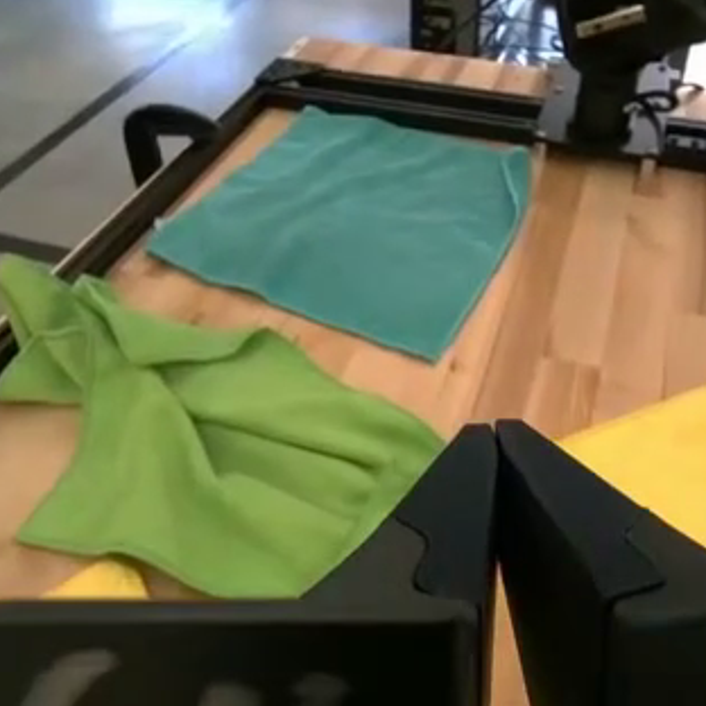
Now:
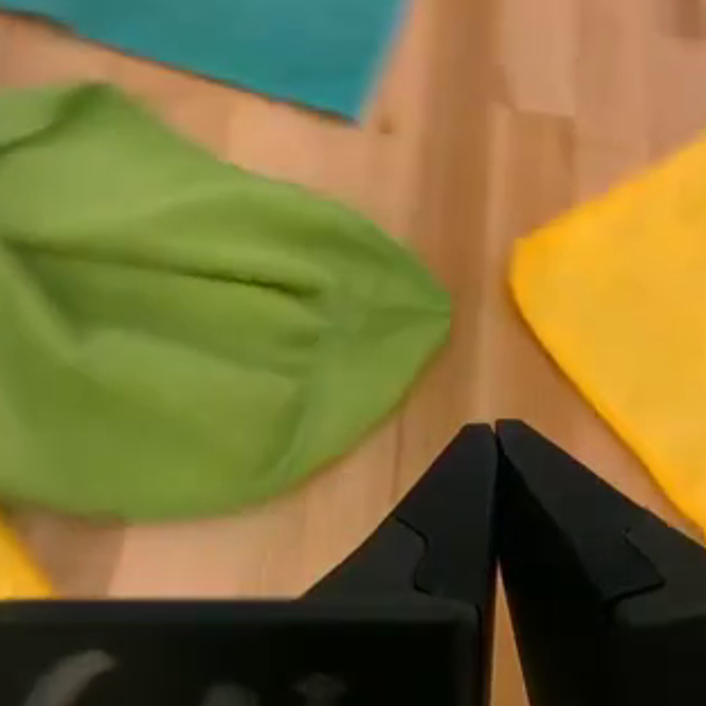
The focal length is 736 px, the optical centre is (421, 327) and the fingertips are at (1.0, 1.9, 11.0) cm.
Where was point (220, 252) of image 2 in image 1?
[319, 434]
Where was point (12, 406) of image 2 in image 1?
[169, 509]
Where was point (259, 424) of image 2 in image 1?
[320, 547]
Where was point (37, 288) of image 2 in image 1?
[200, 444]
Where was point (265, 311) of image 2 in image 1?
[339, 474]
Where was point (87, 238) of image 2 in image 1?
[237, 418]
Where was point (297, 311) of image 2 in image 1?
[361, 477]
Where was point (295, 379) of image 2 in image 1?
[348, 521]
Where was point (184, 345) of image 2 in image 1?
[282, 490]
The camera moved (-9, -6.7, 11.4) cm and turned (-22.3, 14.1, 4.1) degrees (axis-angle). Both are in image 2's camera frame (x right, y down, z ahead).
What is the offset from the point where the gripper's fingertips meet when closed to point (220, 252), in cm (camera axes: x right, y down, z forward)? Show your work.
In image 1: (319, 434)
Lens distortion: small
Corrected for the turn = (319, 434) rotated by (22.3, -14.1, -4.1) degrees = (116, 154)
Parallax in x = 116 - 220 = -104 px
Pixels from centre = 116 - 421 = -305 px
Depth = (focal length * move right - pixels from centre * move ahead) / parallax = (736 * (-9) - (-305) * 11.4) / (-104) = (-6624 - (-3477)) / (-104) = -3147 / (-104) = 30.3 cm
Right of the camera = (x - centre x) * depth / focal length = (220 - 421) * 30.3 / 736 = -8.3 cm
Down from the camera = (y - centre y) * depth / focal length = (252 - 327) * 30.3 / 736 = -3.1 cm
From the fingertips = (right, down, depth) - fingertips = (-8.3, -3.1, 30.3) - (1.0, 1.9, 11.0) = (-9.3, -5.0, 19.3) cm
Between the fingers? no
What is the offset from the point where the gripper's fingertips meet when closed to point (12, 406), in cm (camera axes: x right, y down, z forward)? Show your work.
In image 1: (169, 509)
Lens distortion: small
Corrected for the turn = (169, 509) rotated by (22.3, -14.1, -4.1) degrees = (-43, 248)
Parallax in y = 248 - 406 = -158 px
Pixels from centre = 248 - 327 = -79 px
Depth = (focal length * move down - pixels from centre * move ahead) / parallax = (736 * (-6.7) - (-79) * 11.4) / (-158) = (-4931.2 - (-900.6)) / (-158) = -4030.6 / (-158) = 25.5 cm
Right of the camera = (x - centre x) * depth / focal length = (12 - 421) * 25.5 / 736 = -14.2 cm
Down from the camera = (y - centre y) * depth / focal length = (406 - 327) * 25.5 / 736 = 2.7 cm
From the fingertips = (right, down, depth) - fingertips = (-14.2, 2.7, 25.5) - (1.0, 1.9, 11.0) = (-15.2, 0.8, 14.5) cm
Between the fingers? no
